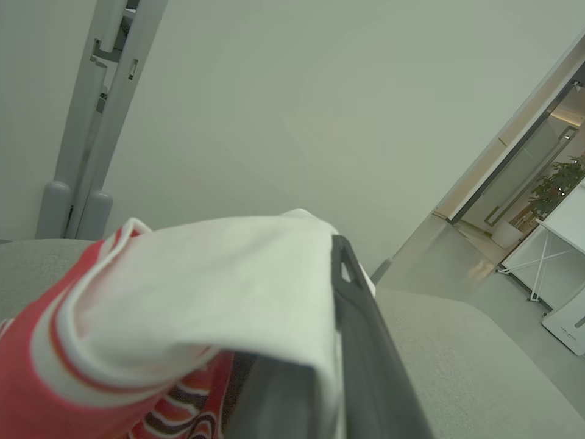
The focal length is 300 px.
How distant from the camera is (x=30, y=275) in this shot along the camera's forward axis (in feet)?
0.942

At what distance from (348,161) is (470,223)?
3.613m

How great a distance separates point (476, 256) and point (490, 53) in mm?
2820

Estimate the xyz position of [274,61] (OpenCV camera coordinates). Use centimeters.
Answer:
(-3.3, -29.4, 55.6)

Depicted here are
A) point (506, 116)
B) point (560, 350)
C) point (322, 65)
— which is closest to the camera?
point (322, 65)

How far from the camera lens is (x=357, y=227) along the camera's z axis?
0.921 metres

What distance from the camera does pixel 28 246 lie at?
0.321 metres

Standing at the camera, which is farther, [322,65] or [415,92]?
[415,92]

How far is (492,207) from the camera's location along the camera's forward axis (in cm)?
363.0

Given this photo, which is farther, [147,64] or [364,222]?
[364,222]

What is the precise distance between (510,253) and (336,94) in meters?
3.312

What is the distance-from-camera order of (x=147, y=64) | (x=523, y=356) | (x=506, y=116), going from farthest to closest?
(x=506, y=116), (x=523, y=356), (x=147, y=64)

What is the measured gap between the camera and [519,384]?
0.549 meters

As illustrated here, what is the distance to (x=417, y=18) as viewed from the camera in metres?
0.589

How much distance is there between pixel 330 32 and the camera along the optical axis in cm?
55.5

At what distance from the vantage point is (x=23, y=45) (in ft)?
1.422

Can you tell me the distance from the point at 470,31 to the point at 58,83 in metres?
0.820

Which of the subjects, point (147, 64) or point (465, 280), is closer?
point (147, 64)

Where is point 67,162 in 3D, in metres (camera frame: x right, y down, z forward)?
(-0.395, -0.101, 0.549)

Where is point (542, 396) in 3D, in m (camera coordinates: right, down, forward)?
(0.513, 0.364, 0.556)

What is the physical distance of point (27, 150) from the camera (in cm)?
51.6

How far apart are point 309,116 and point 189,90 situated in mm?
241

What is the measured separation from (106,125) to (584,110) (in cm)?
468.0
